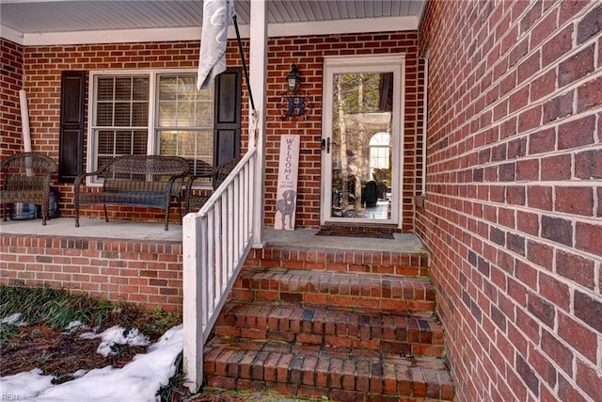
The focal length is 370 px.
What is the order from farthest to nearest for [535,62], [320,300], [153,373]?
[320,300] > [153,373] > [535,62]

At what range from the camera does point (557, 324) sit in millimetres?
924

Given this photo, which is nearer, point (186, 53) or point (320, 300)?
point (320, 300)

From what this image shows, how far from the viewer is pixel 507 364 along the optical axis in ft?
4.09

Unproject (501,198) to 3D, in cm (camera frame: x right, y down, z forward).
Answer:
(71, -1, 132)

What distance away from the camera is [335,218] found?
4.50 m

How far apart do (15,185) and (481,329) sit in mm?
5491

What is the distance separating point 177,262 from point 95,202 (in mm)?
1720

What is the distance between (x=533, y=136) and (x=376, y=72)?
141 inches

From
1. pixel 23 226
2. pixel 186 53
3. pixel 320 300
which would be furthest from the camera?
pixel 186 53

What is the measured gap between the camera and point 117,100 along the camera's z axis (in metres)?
5.04

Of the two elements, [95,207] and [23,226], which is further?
[95,207]

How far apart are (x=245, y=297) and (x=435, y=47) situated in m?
2.44

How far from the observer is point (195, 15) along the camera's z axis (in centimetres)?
436

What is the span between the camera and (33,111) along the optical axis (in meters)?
5.13

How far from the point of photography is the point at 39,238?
3.23 metres

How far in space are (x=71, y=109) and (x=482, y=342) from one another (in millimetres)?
5493

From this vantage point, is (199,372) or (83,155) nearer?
(199,372)

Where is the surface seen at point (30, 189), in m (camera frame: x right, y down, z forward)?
(-3.42, -0.14, 4.70)

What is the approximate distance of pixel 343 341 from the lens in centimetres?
233

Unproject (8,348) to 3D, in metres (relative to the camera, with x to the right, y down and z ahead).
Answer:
(-1.99, 1.00, 2.52)

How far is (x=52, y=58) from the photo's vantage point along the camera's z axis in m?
5.08

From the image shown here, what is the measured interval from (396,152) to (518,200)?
3.25 metres
